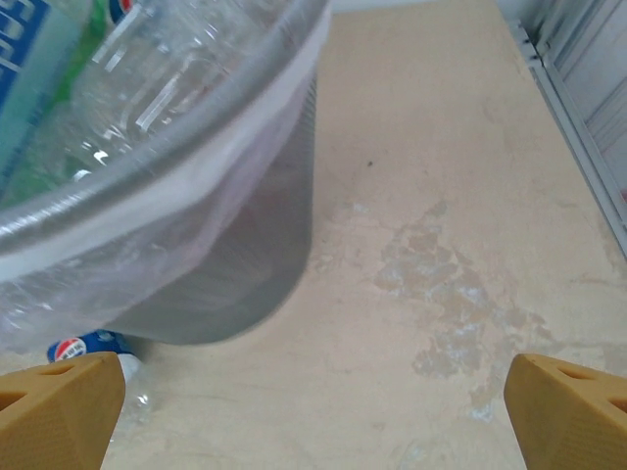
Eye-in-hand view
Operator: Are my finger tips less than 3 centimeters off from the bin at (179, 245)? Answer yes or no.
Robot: No.
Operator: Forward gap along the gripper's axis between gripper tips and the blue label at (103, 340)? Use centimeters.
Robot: 16.4
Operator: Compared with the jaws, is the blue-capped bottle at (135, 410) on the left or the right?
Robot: left
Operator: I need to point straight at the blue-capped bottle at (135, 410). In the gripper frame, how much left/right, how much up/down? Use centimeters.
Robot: left by 14.6 / down by 19.9
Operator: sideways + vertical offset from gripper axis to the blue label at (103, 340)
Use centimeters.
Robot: left by 16.9 / down by 14.2
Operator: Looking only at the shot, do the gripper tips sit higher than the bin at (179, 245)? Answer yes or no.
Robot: No.
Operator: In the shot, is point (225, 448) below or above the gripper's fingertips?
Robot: Below.
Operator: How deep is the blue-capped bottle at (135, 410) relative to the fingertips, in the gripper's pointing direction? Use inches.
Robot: 5.7
